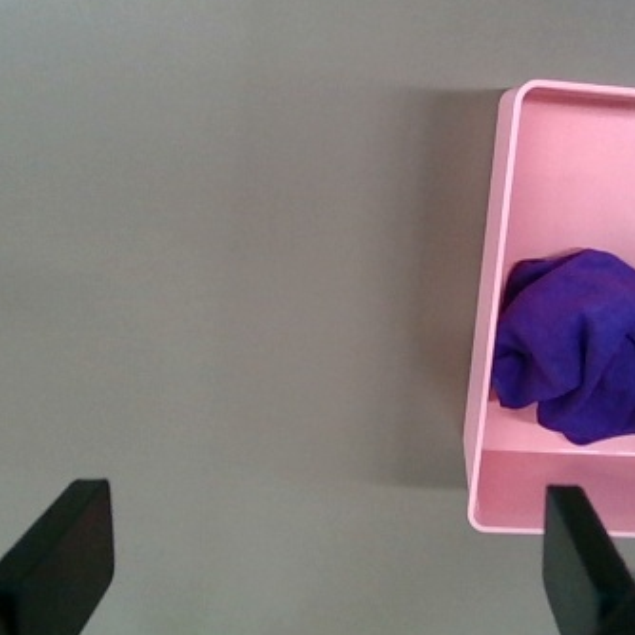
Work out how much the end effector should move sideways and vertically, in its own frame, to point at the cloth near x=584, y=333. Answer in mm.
159 millimetres to the right and 56 millimetres down
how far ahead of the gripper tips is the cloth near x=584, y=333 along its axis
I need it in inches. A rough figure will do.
Approx. 14 inches
